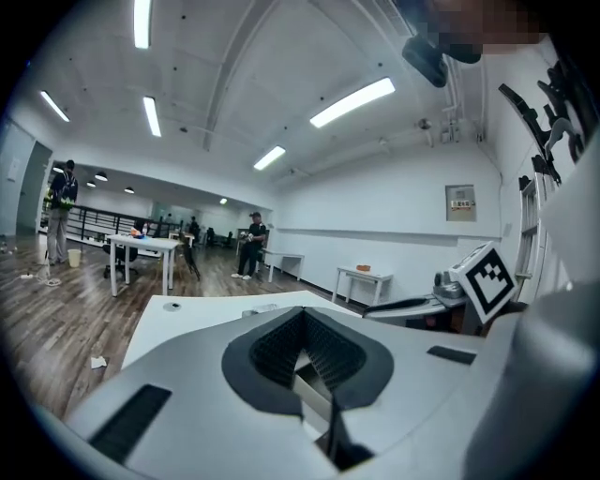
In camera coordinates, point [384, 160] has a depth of 241cm.
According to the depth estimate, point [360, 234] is 275cm from the camera.
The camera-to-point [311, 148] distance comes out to 313cm.
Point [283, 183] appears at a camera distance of 491cm.
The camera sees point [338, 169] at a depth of 328cm.
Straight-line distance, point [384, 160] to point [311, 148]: 173cm.
